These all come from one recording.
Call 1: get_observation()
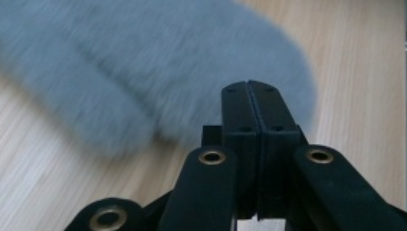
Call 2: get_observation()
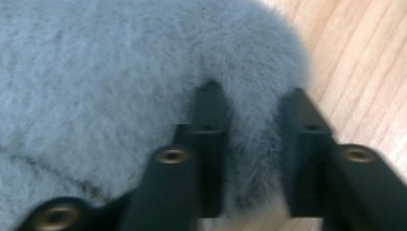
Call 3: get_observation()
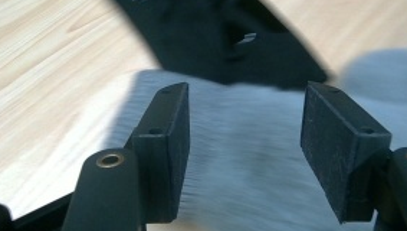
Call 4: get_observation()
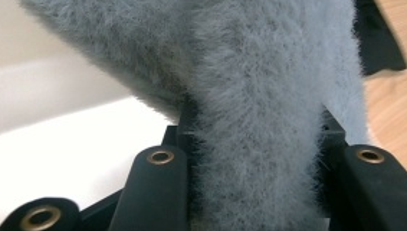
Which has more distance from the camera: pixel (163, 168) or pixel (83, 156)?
Pixel (83, 156) is further away.
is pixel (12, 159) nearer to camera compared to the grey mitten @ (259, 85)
No
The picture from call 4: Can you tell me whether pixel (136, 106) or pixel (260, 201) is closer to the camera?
Looks like pixel (260, 201).
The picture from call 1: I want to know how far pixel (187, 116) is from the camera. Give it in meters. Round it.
Pixel (187, 116) sits about 0.15 m away.
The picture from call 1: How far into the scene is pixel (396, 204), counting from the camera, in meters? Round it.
0.14 m from the camera.
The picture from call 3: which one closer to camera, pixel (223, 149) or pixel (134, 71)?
Pixel (223, 149) is nearer.
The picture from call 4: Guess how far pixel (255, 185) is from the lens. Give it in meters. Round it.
I'd say 0.08 m.
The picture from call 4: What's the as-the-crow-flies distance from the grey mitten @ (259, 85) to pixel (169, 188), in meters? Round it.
0.03 m
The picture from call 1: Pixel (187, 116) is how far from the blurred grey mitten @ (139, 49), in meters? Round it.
I get 0.05 m.
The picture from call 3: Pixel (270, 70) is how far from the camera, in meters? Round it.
It's roughly 0.21 m from the lens.
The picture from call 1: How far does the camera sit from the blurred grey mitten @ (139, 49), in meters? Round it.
I'd say 0.16 m.
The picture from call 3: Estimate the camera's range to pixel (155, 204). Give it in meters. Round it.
It's roughly 0.08 m from the lens.
